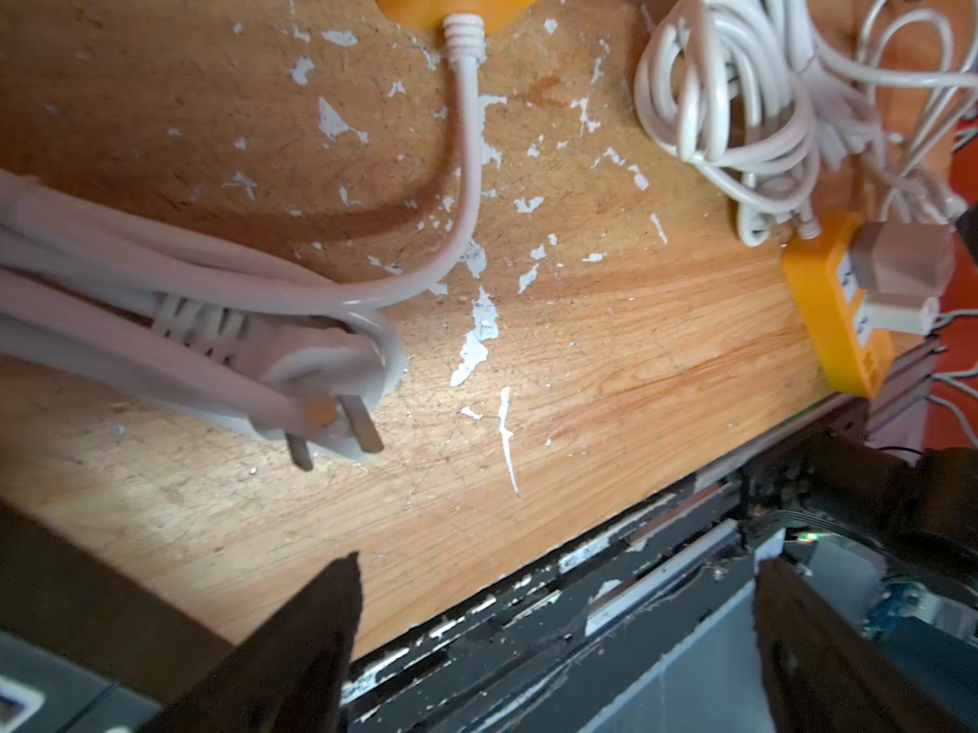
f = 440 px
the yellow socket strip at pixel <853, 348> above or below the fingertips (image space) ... above
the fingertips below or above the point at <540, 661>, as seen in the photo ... above
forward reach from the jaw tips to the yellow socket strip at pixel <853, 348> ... 210 mm
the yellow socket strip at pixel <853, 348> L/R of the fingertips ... right
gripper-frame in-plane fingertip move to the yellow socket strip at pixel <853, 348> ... right 215 mm; down 62 mm
